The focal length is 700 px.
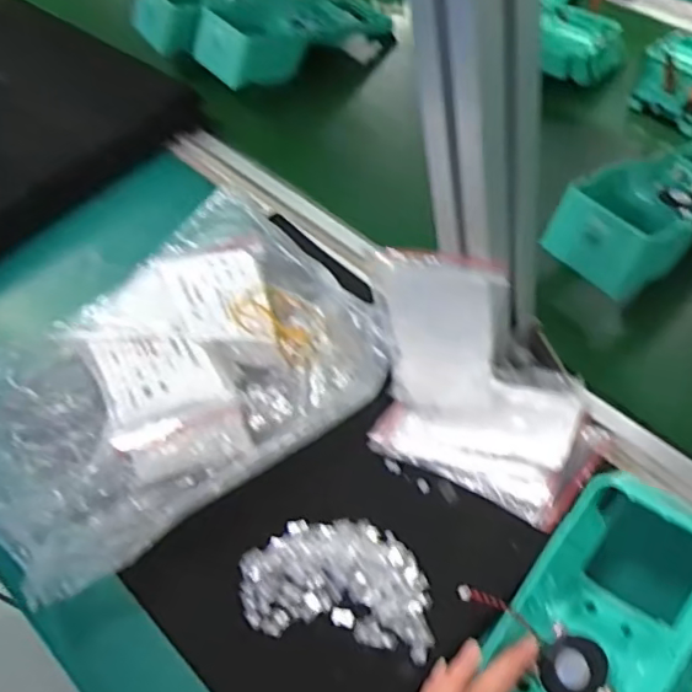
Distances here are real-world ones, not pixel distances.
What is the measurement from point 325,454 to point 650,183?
0.33m

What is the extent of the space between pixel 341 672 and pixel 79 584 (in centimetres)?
15.3

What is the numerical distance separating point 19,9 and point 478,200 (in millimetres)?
693

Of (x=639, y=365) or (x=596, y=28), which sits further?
(x=596, y=28)

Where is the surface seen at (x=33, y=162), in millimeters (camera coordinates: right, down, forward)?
(-276, -160, 748)

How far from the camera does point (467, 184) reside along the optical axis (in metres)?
0.36

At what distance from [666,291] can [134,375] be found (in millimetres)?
372

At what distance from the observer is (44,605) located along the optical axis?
1.300 ft

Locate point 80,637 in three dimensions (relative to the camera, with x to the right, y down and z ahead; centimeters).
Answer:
(-14.5, 16.4, 40.4)

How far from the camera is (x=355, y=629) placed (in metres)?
0.36

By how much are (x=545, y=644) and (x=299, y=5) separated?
0.69 metres

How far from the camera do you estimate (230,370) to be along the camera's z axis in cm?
48.2

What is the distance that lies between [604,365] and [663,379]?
0.149ft

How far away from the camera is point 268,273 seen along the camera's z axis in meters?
0.54

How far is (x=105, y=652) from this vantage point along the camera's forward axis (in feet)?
1.31

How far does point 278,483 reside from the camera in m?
0.42

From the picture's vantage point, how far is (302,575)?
394 mm

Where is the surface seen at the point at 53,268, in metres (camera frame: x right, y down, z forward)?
(-0.237, -0.058, 0.665)

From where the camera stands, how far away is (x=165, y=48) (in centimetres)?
78.9

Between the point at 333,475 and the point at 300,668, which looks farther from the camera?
the point at 333,475

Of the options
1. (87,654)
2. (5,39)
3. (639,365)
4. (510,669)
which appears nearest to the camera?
(510,669)

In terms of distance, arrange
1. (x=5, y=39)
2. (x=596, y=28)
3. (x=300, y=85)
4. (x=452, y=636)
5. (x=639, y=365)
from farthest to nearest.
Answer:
(x=5, y=39)
(x=300, y=85)
(x=596, y=28)
(x=639, y=365)
(x=452, y=636)

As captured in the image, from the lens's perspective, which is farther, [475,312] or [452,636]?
[475,312]
